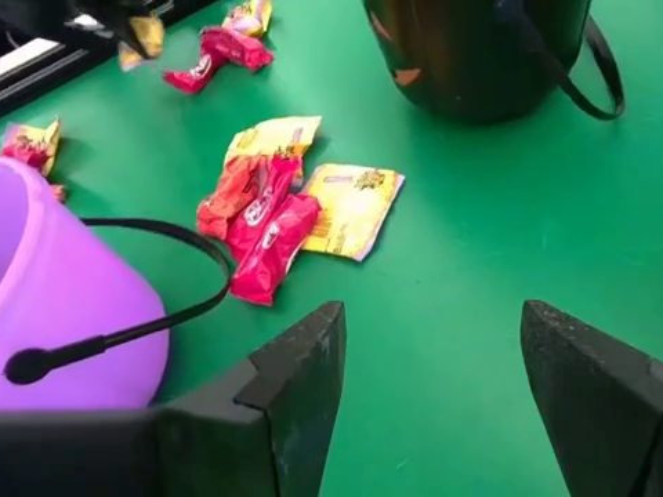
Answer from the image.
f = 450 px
If a wipe transition reveals the image starting from the left edge, is the gripper revealed after or before the red sweet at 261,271?
=> after
Is nudging the red sweet to the left in the camera frame the way to close the gap between it and the gripper?
=> no
Would shifting the gripper to the right, as the camera sees it, shrink its sideways misalignment with the yellow candy packet at 286,133?
=> no
